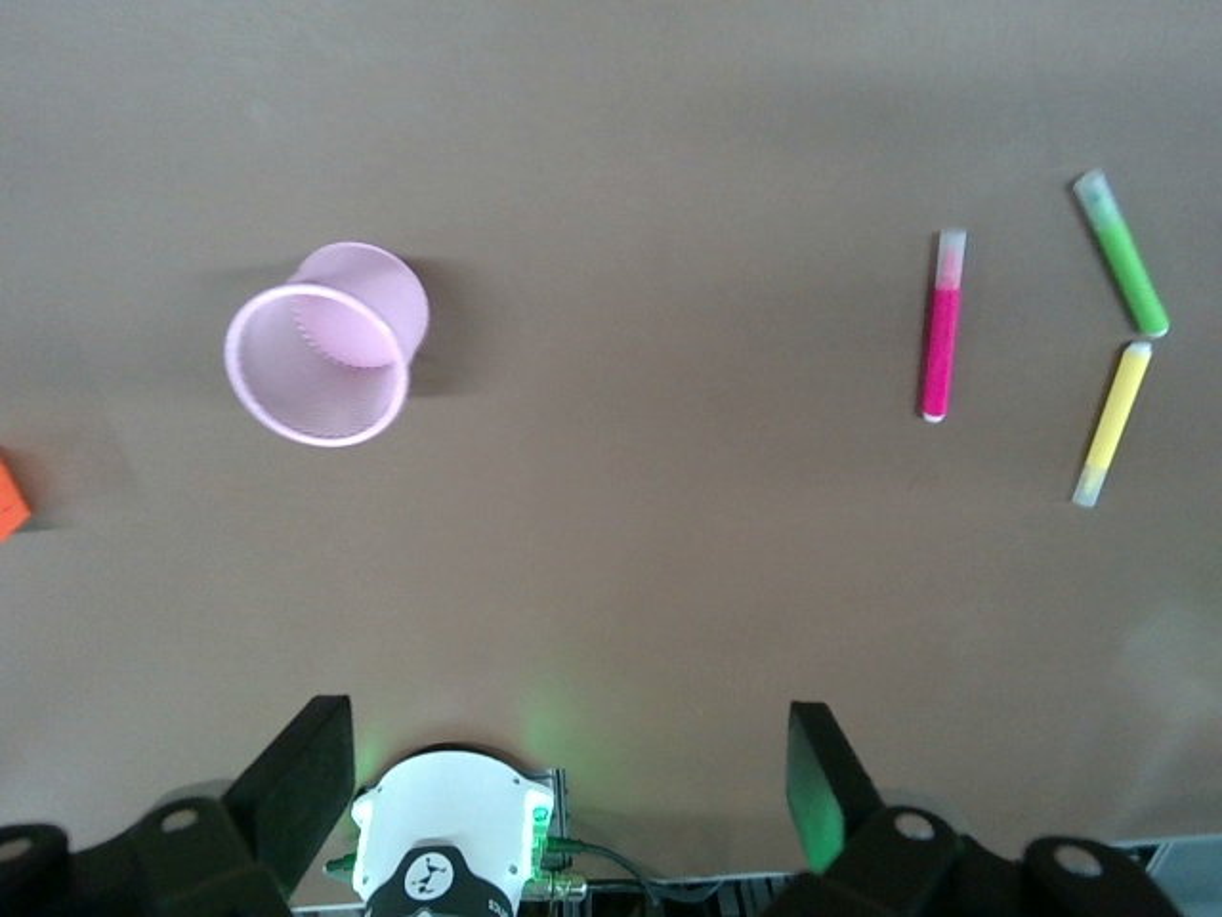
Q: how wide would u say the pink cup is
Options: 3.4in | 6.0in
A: 3.4in
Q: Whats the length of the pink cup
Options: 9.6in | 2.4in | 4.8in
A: 4.8in
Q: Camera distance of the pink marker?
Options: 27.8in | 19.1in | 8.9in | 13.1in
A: 19.1in
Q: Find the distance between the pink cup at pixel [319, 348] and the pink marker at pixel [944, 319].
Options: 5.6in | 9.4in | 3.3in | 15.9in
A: 15.9in
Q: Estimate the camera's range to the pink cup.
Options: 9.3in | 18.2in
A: 18.2in
